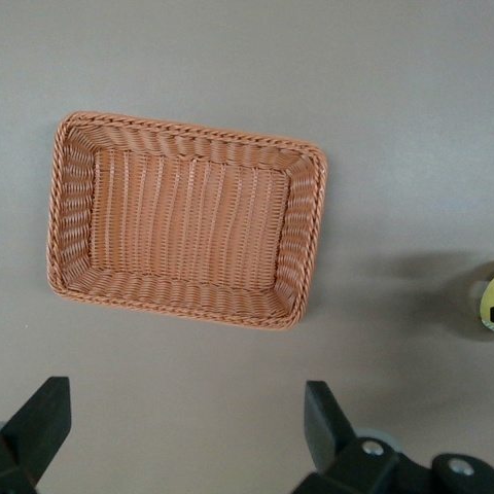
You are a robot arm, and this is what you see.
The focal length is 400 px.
[request] vertical distance from gripper axis to the brown basket at (185, 220) (gripper frame), in centimeters? Roughly is fine. Answer in a sentence.
[reply] Shift 7 centimeters up to line up.
[request] How far in front of the tool tip does the brown basket at (185, 220) sit along the tool axis, ignoring sideways offset, in centimeters? Roughly is fine. Answer in a sentence.
[reply] That'd be 41 centimeters.
[request] right shift needed to reach the brown basket at (185, 220)?
[reply] Nope.
